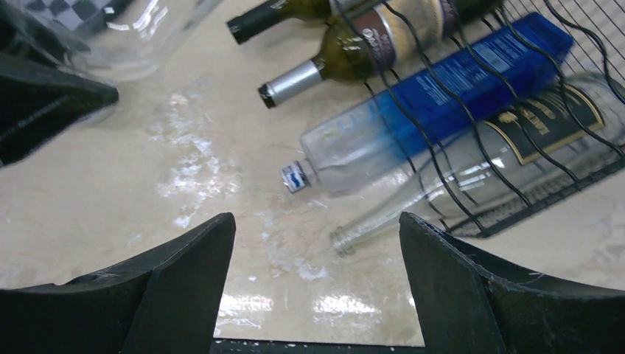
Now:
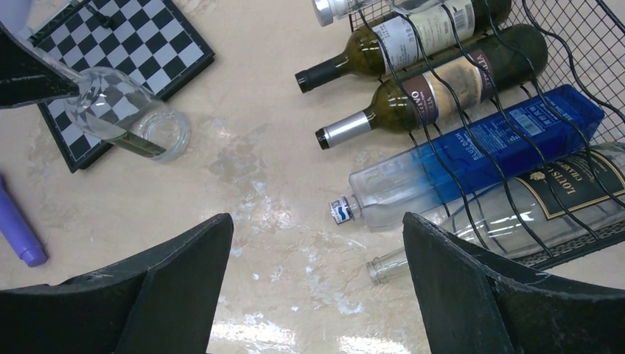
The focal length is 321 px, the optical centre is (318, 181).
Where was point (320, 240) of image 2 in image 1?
[277, 201]
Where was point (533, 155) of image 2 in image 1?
[500, 95]
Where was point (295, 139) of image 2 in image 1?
[242, 90]
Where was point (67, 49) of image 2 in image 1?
out of view
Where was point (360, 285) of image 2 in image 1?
[322, 247]
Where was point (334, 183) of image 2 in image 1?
[288, 138]
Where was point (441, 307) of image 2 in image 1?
on the gripper
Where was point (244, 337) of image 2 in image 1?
hidden
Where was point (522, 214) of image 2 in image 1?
[494, 160]
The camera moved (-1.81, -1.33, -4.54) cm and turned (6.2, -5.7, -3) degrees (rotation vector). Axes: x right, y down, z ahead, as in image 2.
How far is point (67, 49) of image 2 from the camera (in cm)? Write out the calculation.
In image 1: out of view, so can't triangulate
Depth ≈ 60.8 cm
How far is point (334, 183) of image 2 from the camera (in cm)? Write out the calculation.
In image 1: (288, 138)
Lens distortion: small
Without the rotation = (288, 138) rotated by (-6.2, 5.7, 3) degrees = (322, 172)
Shift in x = 322 - 334 = -12 px
Pixels from centre = 322 - 318 = 4 px
Depth = (focal length * move right - pixels from centre * move ahead) / shift = (321 * (-1.81) - 4 * (-4.54)) / (-12) = (-581.01 - (-18.16)) / (-12) = -562.85 / (-12) = 46.9 cm
